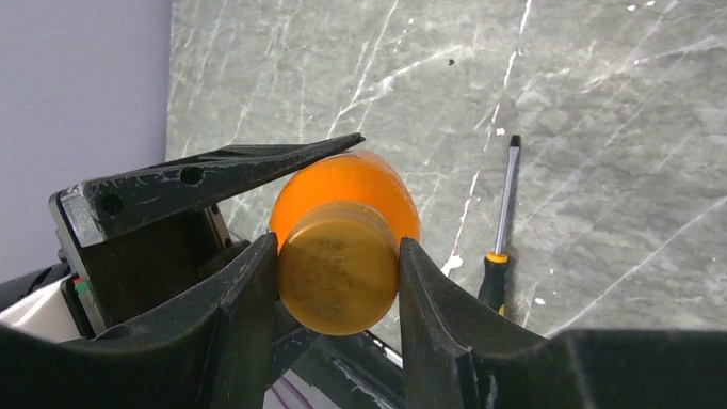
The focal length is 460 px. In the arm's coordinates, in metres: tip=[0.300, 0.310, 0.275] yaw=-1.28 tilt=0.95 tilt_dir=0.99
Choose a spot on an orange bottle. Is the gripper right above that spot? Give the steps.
Orange bottle: at (343, 217)
Going straight down, the gripper lands at: (338, 243)
Gap right in the picture ~ 0.008 m
Gap up in the picture ~ 0.011 m
Picture right, in the arm's axes = (cos(yaw), sin(yaw)) = (cos(-1.28), sin(-1.28)) = (0.287, -0.958)
Picture up, in the arm's axes = (-sin(yaw), cos(yaw)) = (0.958, 0.287)
Move = gap right * picture right + gap up * picture up = 0.008 * (0.287, -0.958) + 0.011 * (0.958, 0.287) = (0.013, -0.005) m
Goal = tip + move = (0.300, 0.310) + (0.013, -0.005) = (0.313, 0.305) m
Length of the move = sqrt(0.013**2 + (-0.005)**2) = 0.014 m
Lined up (within 0.02 m)? 0.014 < 0.02, so yes
